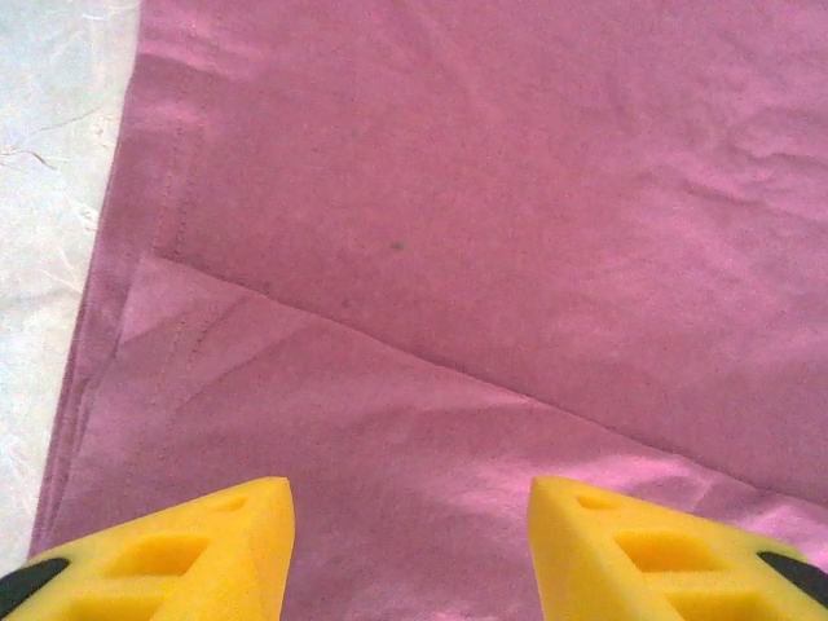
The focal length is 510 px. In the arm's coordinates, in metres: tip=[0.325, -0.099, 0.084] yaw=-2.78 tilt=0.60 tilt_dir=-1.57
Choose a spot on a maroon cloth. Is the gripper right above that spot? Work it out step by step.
Maroon cloth: at (556, 199)
Where the gripper would land: (359, 449)
Error right in the picture ≈ 0.066 m
Error up in the picture ≈ 0.082 m
Picture right, in the arm's axes = (cos(yaw), sin(yaw)) = (cos(-2.78), sin(-2.78)) = (-0.935, -0.354)
Picture up, in the arm's axes = (-sin(yaw), cos(yaw)) = (0.354, -0.935)
Move = error right × picture right + error up × picture up = 0.066 × (-0.935, -0.354) + 0.082 × (0.354, -0.935) = (-0.033, -0.100) m
Target = tip + move = (0.325, -0.099) + (-0.033, -0.100) = (0.292, -0.199) m
Length of the move = √((-0.033)² + (-0.100)²) = 0.105 m
Lined up (within 0.02 m)? 0.105 ≥ 0.02, so no
